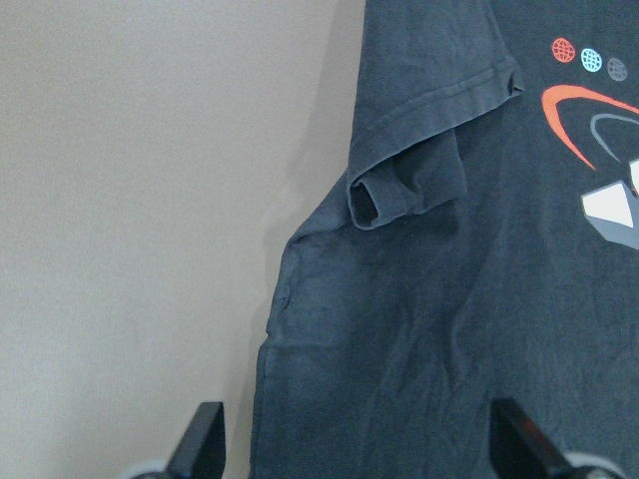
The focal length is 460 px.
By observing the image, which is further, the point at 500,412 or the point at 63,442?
the point at 63,442

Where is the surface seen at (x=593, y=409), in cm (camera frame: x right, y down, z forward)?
(18.7, 11.4, 31.5)

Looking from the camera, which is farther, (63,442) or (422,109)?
(422,109)

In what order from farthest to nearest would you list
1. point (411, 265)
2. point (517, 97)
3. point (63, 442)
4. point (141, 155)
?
point (517, 97) → point (411, 265) → point (141, 155) → point (63, 442)

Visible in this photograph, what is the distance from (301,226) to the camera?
285 mm

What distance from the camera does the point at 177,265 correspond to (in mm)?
268

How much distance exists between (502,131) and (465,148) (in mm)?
33

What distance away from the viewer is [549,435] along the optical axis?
0.988 ft

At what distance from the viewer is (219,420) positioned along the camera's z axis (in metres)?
0.13

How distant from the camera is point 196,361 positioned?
259 millimetres

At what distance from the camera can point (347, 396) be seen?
273mm

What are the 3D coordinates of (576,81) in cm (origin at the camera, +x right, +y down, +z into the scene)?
(20.6, -12.9, 37.2)

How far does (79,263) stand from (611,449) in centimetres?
35.9

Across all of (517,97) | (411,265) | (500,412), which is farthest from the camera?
(517,97)

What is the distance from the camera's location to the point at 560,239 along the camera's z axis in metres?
0.34

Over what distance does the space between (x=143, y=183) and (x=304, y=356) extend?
13.9 cm

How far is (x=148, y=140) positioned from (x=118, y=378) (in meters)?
0.14

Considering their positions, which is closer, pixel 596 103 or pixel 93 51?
pixel 93 51

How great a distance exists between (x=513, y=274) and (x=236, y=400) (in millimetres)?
201

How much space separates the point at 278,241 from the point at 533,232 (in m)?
0.18

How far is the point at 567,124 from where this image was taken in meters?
0.36

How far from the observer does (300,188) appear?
0.30 meters

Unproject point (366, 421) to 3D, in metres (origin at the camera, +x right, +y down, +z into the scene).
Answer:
(0.028, 0.106, 0.273)
